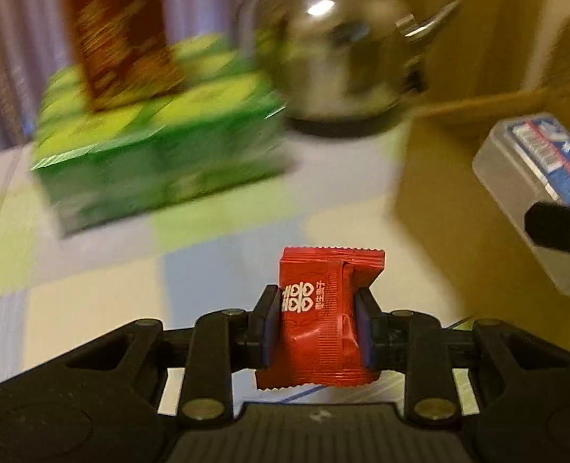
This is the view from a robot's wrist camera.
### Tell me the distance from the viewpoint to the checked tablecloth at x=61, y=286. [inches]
13.2 inches

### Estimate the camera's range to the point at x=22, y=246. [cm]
36.7 centimeters

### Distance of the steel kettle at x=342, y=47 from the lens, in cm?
43.9 centimeters

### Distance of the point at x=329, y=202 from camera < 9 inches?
no

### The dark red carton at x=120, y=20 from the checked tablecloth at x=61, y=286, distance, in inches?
10.0 inches

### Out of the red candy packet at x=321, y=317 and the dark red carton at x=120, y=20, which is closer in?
the red candy packet

